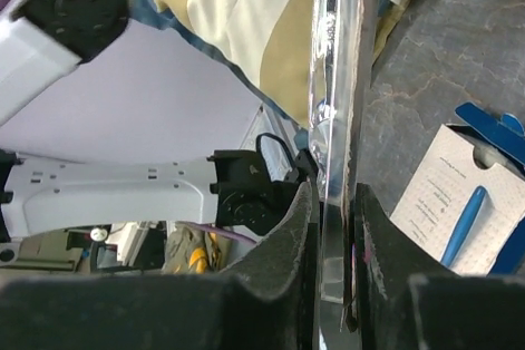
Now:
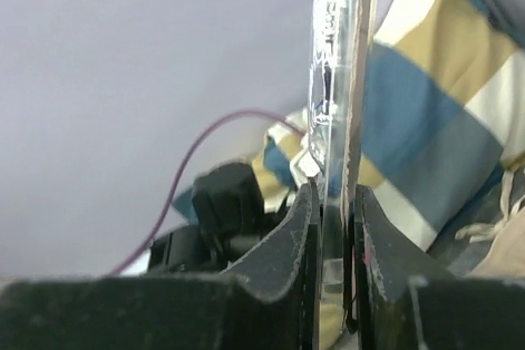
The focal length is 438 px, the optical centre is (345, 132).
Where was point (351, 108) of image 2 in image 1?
moved
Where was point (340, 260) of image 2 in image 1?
moved
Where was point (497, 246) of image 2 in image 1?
out of view
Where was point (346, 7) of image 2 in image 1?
moved
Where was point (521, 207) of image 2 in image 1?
out of view
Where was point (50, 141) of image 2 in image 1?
out of view
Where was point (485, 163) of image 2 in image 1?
out of view
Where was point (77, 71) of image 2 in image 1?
out of view
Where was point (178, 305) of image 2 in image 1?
on the gripper
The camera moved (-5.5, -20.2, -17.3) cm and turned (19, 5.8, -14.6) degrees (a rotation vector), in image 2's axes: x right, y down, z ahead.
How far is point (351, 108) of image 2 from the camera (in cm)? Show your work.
Same point in image 1: it moved, so can't triangulate
Depth by eye ≈ 12.0 cm
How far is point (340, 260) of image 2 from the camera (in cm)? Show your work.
Same point in image 1: it moved, so can't triangulate
Depth by eye ≈ 12.5 cm
